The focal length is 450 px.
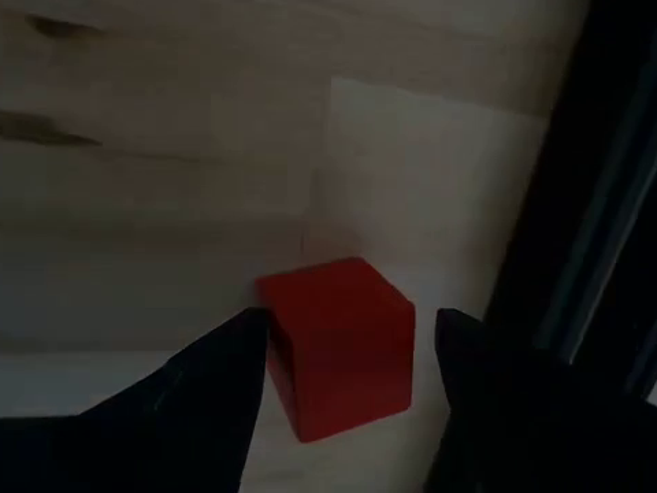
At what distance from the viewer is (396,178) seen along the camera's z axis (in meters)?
0.124

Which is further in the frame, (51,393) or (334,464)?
(334,464)

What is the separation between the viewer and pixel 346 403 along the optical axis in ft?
0.338

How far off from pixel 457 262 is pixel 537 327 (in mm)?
32

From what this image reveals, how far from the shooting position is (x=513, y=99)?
129 mm

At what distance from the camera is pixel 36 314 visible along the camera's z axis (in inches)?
3.95

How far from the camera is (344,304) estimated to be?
0.345 feet

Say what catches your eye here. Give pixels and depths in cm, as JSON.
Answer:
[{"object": "small red plastic cube", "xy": [340, 343], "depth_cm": 9.8}, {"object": "black frame rail", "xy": [616, 219], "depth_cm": 13.3}]

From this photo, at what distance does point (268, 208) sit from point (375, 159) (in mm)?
31

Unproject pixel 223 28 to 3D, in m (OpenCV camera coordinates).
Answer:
(-0.022, -0.047, 0.094)

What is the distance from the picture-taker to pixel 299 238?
0.119 metres

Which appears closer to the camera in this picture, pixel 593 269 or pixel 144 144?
pixel 144 144

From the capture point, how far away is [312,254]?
0.122 meters

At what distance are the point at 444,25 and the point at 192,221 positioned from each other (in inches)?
3.13

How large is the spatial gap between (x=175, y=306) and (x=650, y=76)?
140 millimetres

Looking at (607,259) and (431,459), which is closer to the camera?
(607,259)

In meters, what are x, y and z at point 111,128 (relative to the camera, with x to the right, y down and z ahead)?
(-0.046, -0.025, 0.093)

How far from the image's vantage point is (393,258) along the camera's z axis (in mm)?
133
